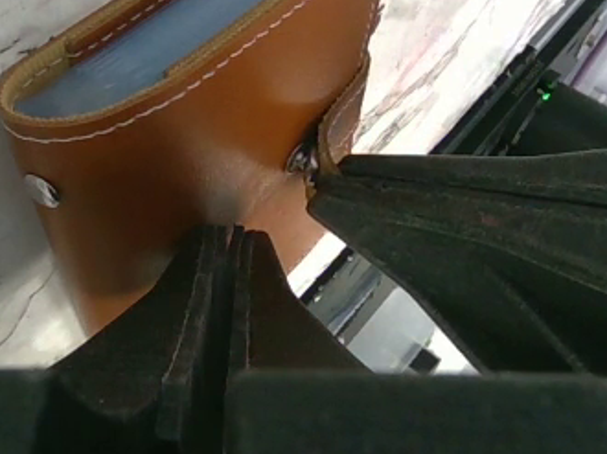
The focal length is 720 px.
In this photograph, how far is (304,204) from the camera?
17.8cm

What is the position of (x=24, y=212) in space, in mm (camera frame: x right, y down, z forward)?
(-49, -3, 125)

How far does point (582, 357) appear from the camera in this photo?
138mm

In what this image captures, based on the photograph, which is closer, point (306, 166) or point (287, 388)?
point (287, 388)

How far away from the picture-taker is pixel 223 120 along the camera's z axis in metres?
0.120

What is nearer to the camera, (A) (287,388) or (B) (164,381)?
(A) (287,388)

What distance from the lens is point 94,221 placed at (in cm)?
11.7

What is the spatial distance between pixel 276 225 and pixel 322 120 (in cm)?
3.1

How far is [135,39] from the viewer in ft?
0.362

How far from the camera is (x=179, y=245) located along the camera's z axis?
0.456ft

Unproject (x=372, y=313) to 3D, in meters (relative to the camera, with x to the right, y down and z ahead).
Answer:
(0.043, 0.053, 0.465)

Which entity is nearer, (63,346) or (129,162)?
(129,162)

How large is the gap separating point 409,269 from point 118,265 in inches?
2.38

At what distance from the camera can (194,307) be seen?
0.322 ft

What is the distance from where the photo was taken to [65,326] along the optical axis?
0.529 feet

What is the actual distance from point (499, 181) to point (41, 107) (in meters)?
0.082

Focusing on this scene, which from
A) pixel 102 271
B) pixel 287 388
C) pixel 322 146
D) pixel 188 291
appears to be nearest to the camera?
pixel 287 388

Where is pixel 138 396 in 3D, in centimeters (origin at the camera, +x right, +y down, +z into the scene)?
(-1.5, 1.5, 6.7)

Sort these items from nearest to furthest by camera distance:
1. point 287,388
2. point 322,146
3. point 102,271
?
point 287,388, point 102,271, point 322,146

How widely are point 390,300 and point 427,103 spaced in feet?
0.739

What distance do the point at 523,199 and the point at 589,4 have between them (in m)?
0.390

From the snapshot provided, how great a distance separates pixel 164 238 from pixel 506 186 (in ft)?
0.209

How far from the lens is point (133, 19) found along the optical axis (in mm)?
111
